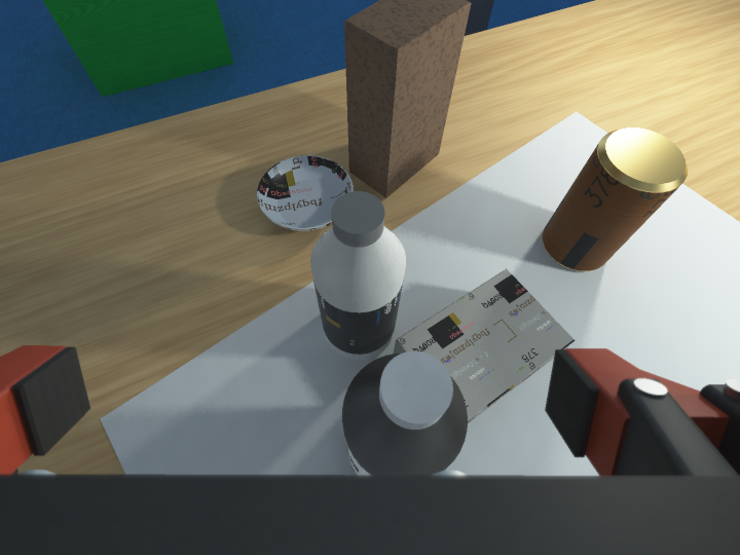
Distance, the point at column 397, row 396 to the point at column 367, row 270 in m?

0.097

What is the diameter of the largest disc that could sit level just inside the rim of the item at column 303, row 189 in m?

0.093

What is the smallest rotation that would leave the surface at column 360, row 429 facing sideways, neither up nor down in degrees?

29

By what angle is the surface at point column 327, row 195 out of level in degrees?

0

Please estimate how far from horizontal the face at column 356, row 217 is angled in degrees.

0

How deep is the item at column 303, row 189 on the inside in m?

0.018

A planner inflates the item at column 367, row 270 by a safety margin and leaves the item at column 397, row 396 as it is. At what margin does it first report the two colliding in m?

0.040

